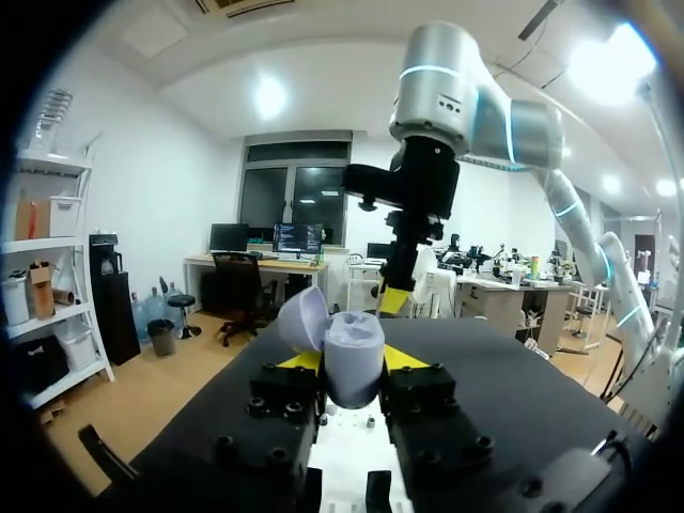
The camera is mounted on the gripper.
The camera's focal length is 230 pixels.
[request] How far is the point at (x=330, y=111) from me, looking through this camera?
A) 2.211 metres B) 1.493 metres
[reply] A
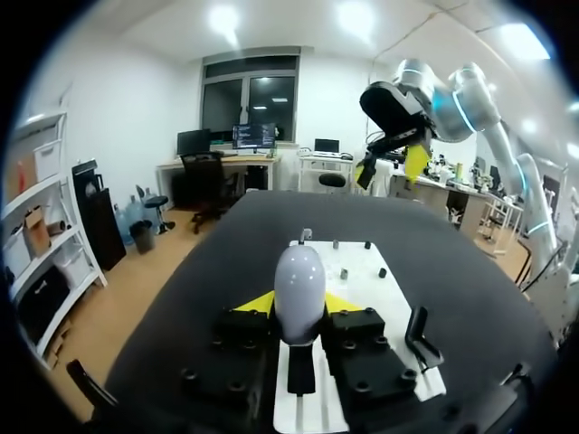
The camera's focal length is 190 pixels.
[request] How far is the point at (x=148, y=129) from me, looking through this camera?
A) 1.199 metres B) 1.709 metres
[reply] B
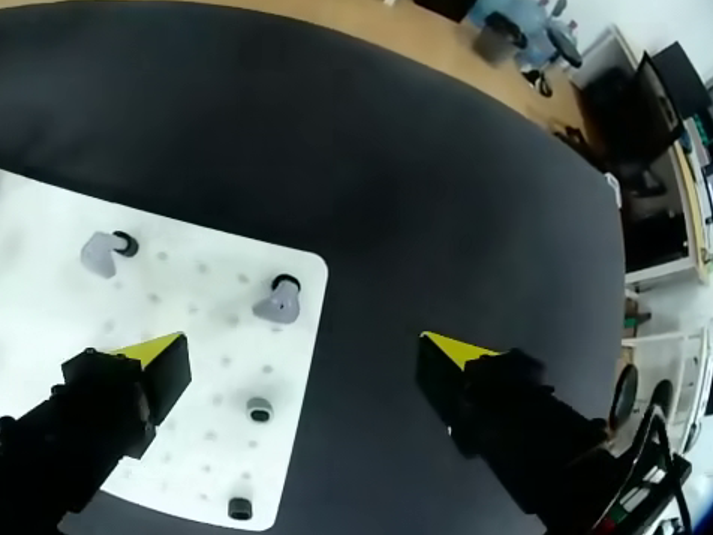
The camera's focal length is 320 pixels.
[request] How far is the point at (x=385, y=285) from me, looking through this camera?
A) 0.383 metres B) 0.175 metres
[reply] B
